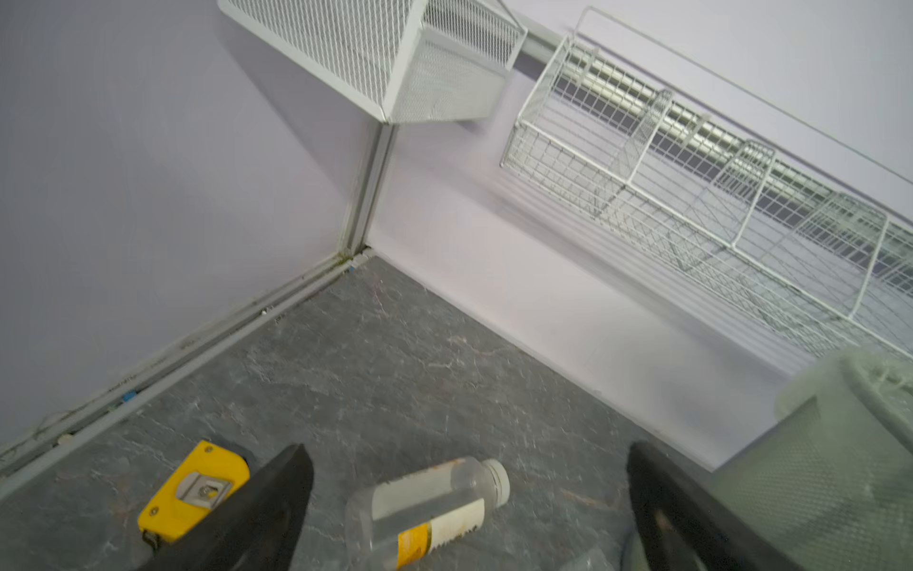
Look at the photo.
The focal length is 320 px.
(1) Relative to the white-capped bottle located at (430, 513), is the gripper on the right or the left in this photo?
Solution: right
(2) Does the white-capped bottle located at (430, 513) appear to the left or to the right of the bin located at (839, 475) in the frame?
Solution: left
